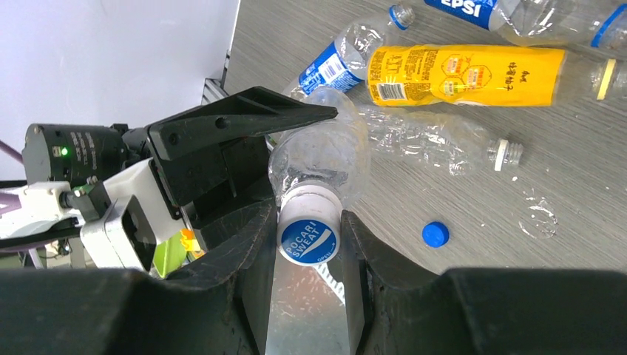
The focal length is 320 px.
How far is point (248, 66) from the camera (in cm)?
64.1
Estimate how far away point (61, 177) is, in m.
0.226
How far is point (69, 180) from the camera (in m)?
0.230
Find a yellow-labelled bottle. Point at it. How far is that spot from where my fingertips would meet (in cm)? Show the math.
Where the fingertips would meet: pixel (308, 214), depth ≈ 14.9 cm
Yellow-labelled bottle: pixel (486, 75), depth ≈ 27.4 cm
Ahead = object depth - fingertip depth = 27.4 - 14.9 = 12.5 cm
Right of the fingertips ≈ 15.1 cm
Down from the fingertips ≈ -10.6 cm
Distance = √(ahead² + right² + down²) = √(12.5² + 15.1² + (-10.6)²) = 22.3 cm
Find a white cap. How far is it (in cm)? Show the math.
Location: (307, 228)
Edge pixels: (306, 265), (312, 185)
Apparent size = √((312 - 306)² + (265 - 185)²) = 80 px
True size ≈ 3.6 cm
Distance = focal length · true size / apparent size = 320 · 3.6 / 80 = 14.4 cm
